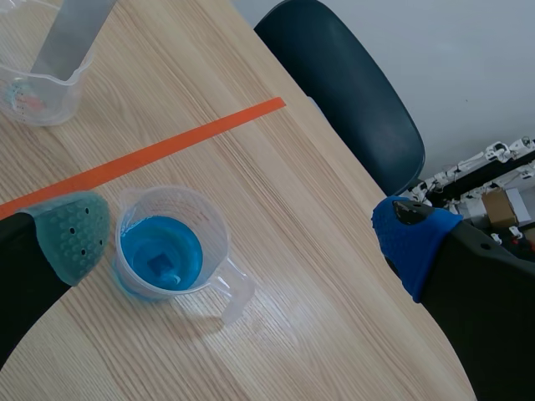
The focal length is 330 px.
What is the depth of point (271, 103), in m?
0.533
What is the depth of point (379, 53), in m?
1.235
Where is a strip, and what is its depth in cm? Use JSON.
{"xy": [88, 180], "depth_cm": 33.5}
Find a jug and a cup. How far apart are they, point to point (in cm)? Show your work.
Jug: pixel (159, 213), depth ~ 31.3 cm
Cup: pixel (180, 204), depth ~ 30.3 cm
Difference across the image ~ 2.5 cm
Depth difference = 31.3 - 30.3 = 1.0 cm
Total distance = sqrt(difference across the image**2 + depth difference**2) = sqrt(2.5**2 + 1.0**2) = 2.7 cm
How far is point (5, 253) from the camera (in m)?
0.073
